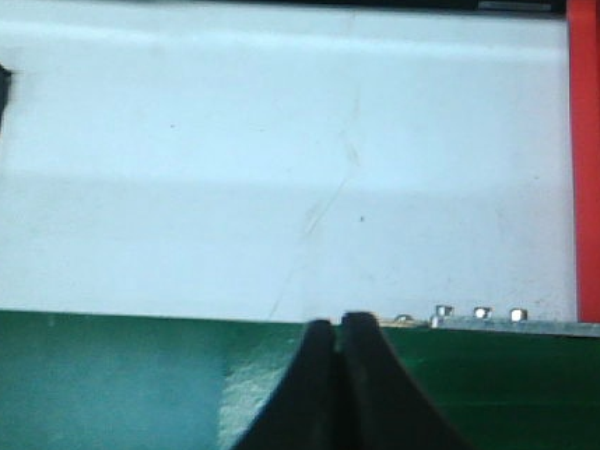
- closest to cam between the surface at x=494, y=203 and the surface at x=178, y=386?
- The surface at x=178, y=386 is nearer the lens.
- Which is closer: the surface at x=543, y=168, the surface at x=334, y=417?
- The nearer one is the surface at x=334, y=417.
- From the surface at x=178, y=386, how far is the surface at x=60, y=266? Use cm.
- 11.5 cm
